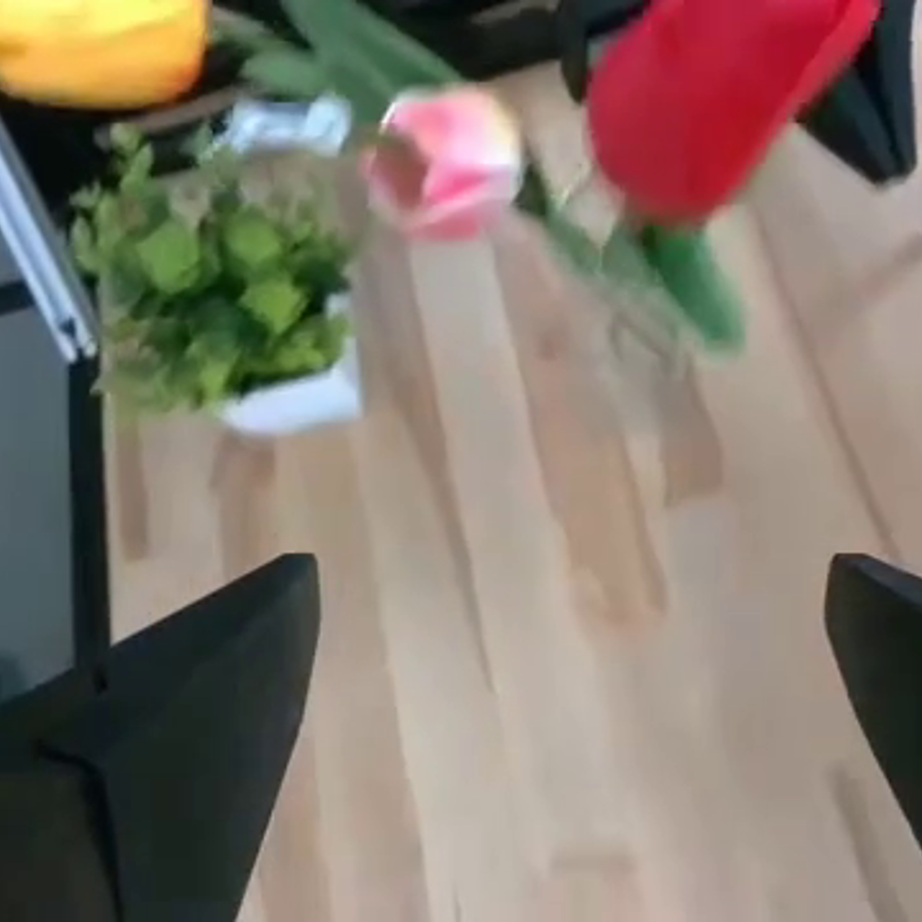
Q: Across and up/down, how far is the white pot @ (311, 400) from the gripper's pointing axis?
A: Left: 4.3 inches, down: 2.4 inches.
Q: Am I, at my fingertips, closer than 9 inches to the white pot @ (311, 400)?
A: No.
